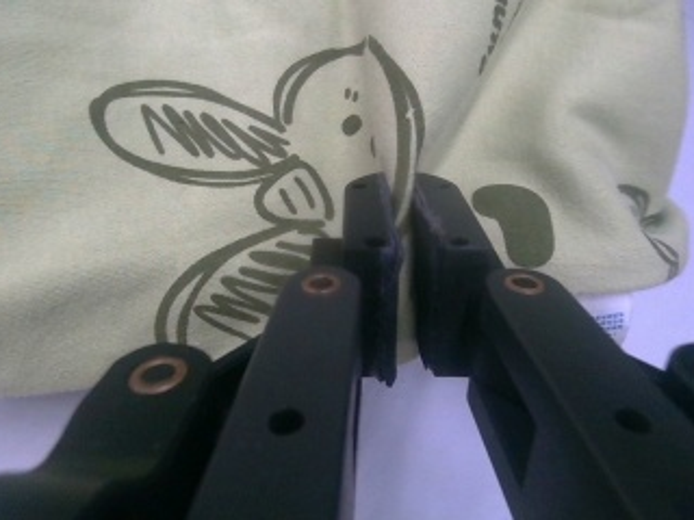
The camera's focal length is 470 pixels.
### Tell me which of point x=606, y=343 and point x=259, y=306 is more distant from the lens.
point x=259, y=306

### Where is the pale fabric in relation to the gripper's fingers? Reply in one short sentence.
A fold of the fabric is between the two gripper fingers.

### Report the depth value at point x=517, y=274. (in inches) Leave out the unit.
3.1

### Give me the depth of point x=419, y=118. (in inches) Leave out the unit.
5.1

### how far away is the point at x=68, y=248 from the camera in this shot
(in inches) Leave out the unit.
4.3

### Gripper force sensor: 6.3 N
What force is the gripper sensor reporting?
6.3 N

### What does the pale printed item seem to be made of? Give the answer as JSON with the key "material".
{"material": "fabric"}

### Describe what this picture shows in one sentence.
A black two-fingered gripper is closing on a fold of pale, cream-green cloth printed with dark cartoon drawings, lying on a whitish surface.

